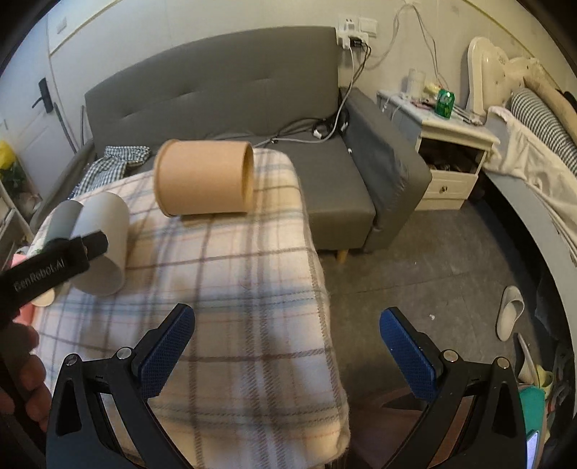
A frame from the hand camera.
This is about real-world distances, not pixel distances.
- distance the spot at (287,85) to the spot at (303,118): 6 in.
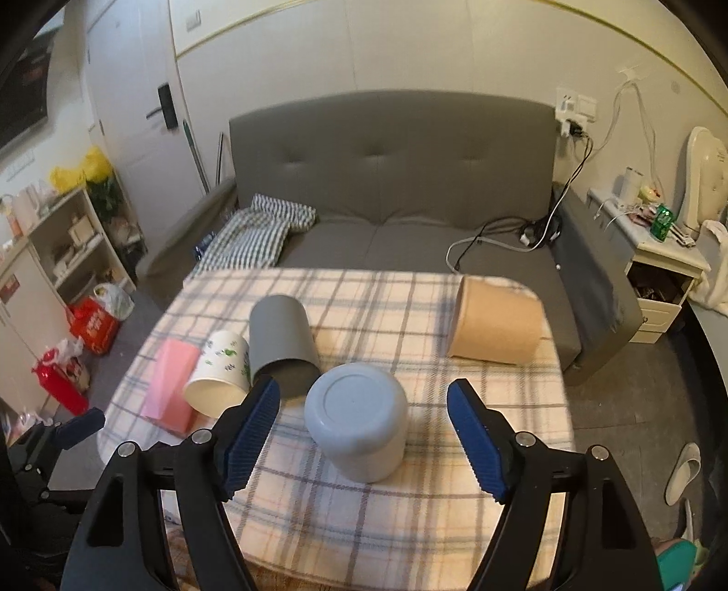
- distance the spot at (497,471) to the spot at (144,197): 80 in.
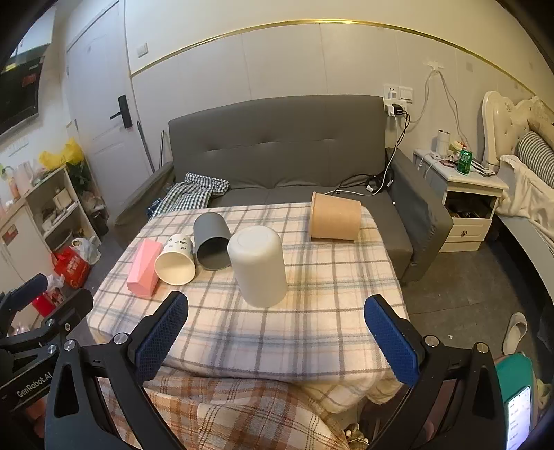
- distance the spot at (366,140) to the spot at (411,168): 10 in.
